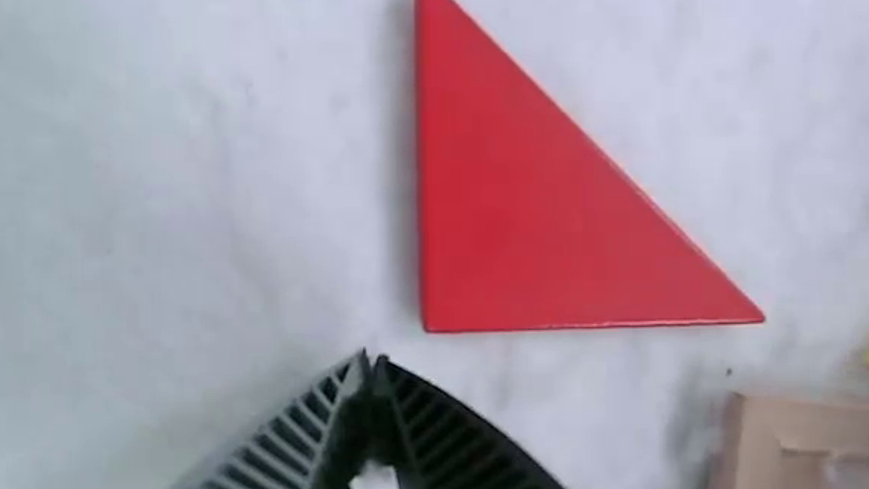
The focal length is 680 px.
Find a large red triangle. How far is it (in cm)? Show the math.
Position in the image: (542, 240)
Edge pixels: (423, 315), (595, 145)
Span in the image = sqrt((595 - 423)**2 + (315 - 145)**2) = 242 px
Real span ~ 4.5 cm
Distance = focal length * real span / span in the image = 680 * 4.5 / 242 = 12.6 cm
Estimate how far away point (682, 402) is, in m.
0.137
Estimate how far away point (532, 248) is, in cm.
12.6
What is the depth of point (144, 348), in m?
0.127
